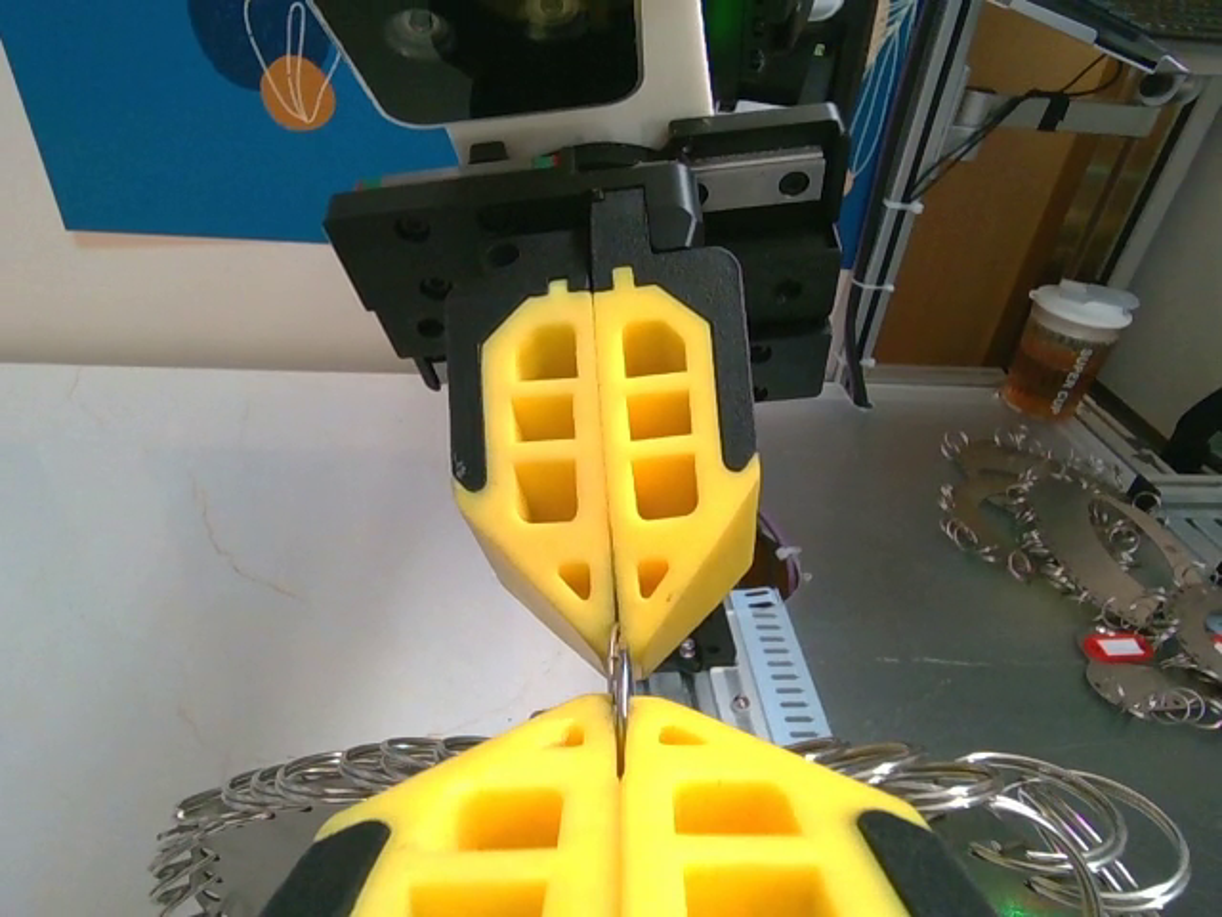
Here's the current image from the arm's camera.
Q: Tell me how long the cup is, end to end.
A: roughly 14.3 centimetres
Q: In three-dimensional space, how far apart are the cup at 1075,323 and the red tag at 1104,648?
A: roughly 35.7 centimetres
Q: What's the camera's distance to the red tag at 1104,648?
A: roughly 53.8 centimetres
